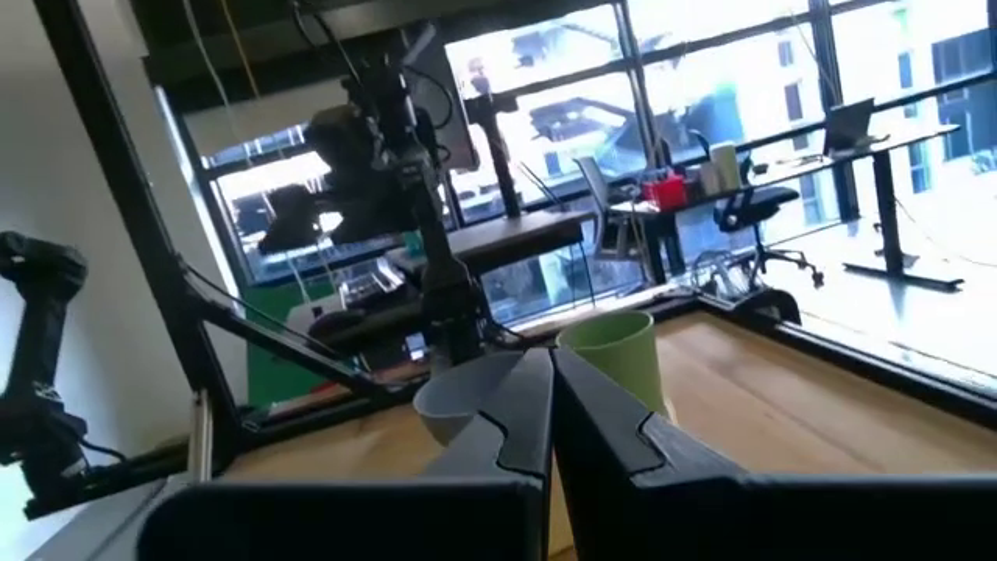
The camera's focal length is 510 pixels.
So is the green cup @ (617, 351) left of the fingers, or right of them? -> Right
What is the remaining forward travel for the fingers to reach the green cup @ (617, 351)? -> 26 centimetres
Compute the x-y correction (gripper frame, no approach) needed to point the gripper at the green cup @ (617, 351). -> Right: 7 centimetres, then down: 13 centimetres
